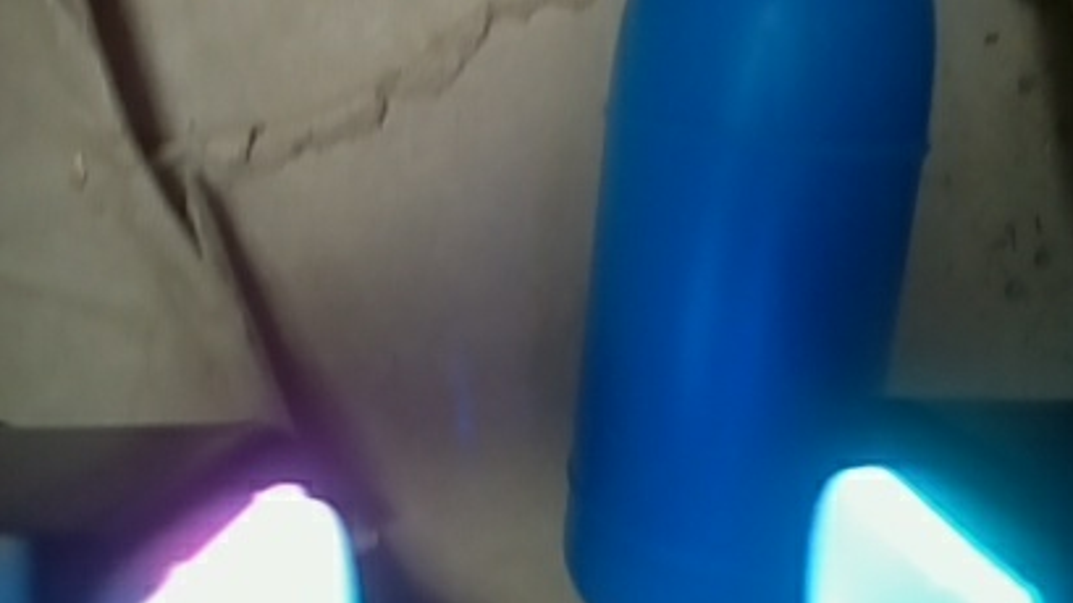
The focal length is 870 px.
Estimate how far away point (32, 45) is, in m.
0.112
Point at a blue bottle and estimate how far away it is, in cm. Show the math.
Location: (775, 66)
Opposite edges: (615, 81), (927, 115)
Apparent size = √((927 − 615)² + (115 − 81)²) = 314 px
Actual size ≈ 3.2 cm
Depth = focal length × actual size ÷ apparent size = 870 × 3.2 ÷ 314 = 8.9 cm
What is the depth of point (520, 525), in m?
0.118
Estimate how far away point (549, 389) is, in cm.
11.5
